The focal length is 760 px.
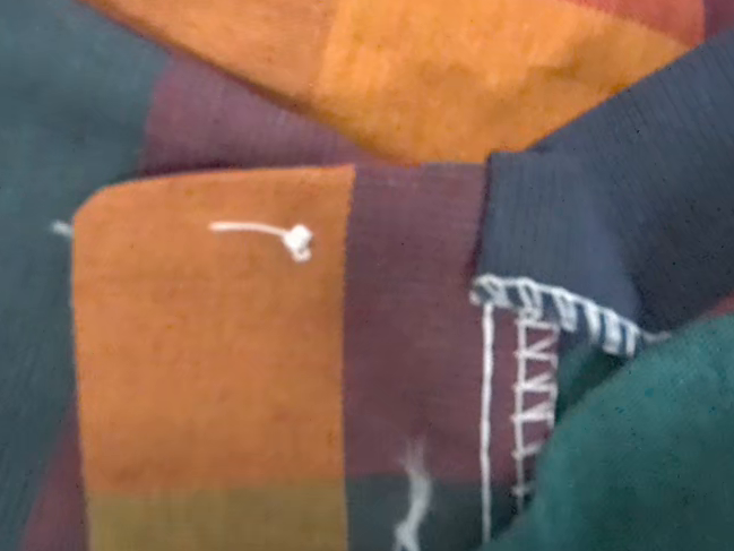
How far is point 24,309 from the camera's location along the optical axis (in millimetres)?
87

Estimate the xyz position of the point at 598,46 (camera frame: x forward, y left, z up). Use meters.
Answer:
(0.099, -0.030, 0.028)

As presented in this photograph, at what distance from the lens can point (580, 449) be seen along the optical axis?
0.269ft

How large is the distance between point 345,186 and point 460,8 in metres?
0.027

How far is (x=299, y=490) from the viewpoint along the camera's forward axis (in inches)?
3.41

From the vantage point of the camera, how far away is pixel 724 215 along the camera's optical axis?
81mm

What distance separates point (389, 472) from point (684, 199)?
0.042m

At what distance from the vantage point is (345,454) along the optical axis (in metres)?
0.086

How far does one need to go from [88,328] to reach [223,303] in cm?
1.6

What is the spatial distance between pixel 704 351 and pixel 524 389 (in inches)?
0.71

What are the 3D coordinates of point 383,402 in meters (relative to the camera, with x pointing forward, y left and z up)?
(0.086, -0.002, -0.013)

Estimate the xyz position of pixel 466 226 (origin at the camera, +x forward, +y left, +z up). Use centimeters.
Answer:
(8.3, -1.1, 0.5)

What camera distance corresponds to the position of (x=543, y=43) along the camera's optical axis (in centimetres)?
9.7

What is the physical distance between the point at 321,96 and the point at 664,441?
51 mm

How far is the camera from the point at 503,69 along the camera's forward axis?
9.6 centimetres

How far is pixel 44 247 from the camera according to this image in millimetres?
87

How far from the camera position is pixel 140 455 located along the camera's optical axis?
8.6 cm

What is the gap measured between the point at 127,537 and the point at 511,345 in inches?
1.86
